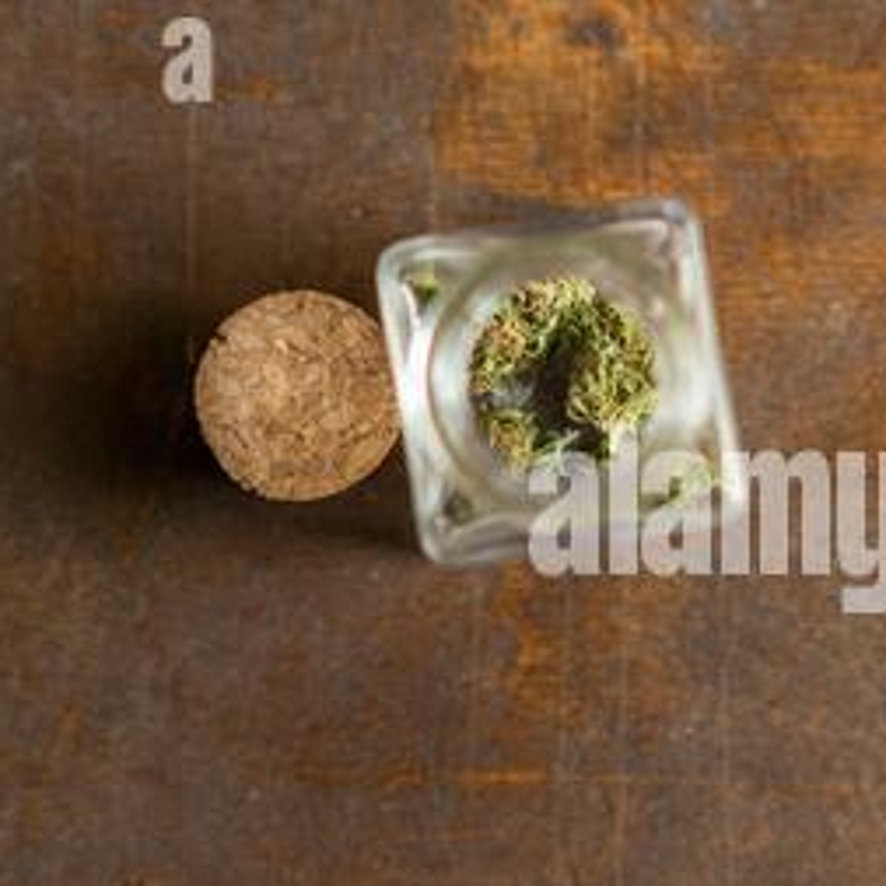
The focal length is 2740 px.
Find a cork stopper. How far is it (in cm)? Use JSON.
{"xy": [295, 397], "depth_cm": 56.4}
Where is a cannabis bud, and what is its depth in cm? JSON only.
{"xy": [562, 372], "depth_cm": 54.2}
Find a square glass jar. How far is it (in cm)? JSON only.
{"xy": [467, 302], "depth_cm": 54.2}
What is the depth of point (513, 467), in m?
0.543
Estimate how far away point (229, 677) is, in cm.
58.8
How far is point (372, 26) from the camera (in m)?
0.591
